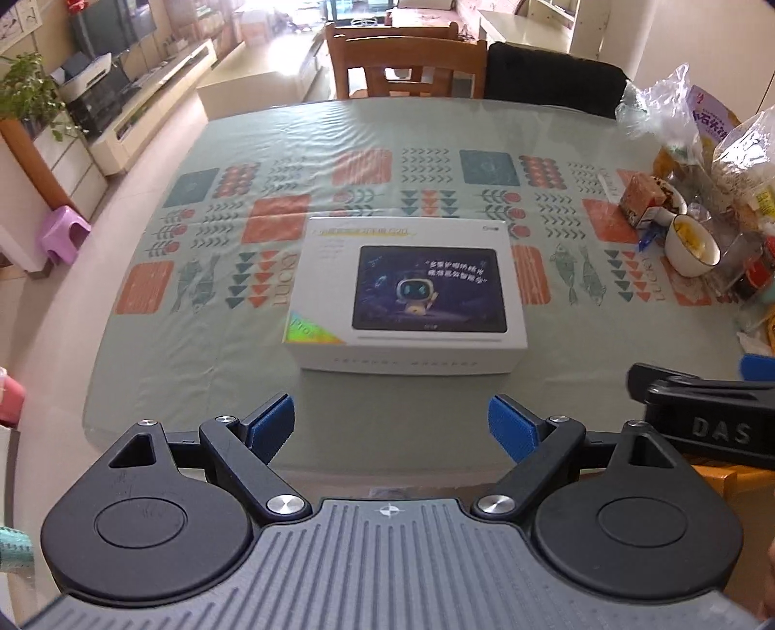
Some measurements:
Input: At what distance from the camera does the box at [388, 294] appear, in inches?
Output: 14.9in.
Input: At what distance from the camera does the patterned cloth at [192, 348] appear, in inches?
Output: 16.9in.
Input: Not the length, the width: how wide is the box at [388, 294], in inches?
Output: It's about 9.7in across.
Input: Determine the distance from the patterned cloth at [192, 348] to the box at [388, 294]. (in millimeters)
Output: Just about 277mm.
